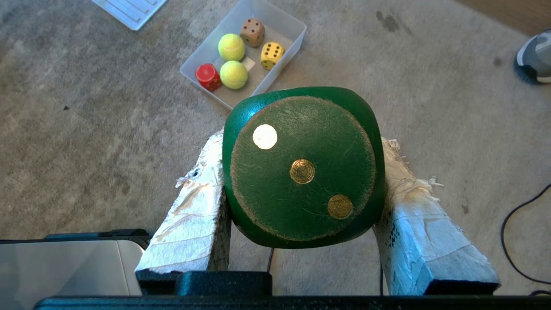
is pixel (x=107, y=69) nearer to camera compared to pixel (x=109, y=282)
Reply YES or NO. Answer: NO
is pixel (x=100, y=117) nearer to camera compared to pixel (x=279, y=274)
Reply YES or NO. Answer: NO
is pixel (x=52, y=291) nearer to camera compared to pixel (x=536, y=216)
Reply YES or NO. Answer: YES
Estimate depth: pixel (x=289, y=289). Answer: 59.1 centimeters
